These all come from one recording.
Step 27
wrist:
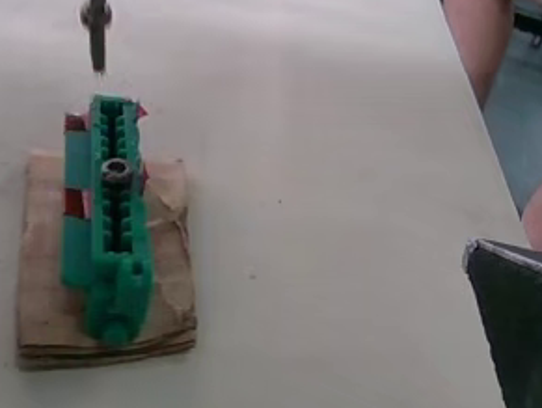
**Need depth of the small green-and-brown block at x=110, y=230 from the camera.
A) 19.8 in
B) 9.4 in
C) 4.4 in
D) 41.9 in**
C

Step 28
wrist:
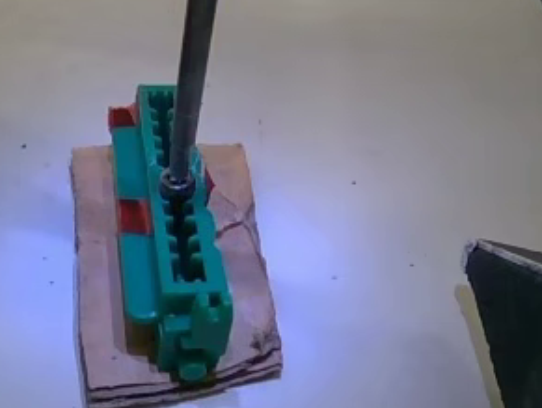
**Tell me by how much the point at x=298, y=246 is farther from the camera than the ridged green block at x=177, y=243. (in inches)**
0.8 in

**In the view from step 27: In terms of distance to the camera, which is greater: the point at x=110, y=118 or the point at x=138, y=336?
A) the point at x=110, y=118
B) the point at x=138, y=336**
A

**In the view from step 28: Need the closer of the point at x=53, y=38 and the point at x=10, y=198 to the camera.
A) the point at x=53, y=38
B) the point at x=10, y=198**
B

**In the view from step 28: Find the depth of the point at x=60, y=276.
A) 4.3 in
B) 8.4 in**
A

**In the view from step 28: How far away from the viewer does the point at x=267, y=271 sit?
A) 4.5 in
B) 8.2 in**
A

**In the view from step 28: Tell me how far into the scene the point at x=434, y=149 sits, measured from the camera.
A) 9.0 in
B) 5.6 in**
B

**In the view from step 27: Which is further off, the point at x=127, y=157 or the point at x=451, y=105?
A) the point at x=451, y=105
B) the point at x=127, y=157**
A

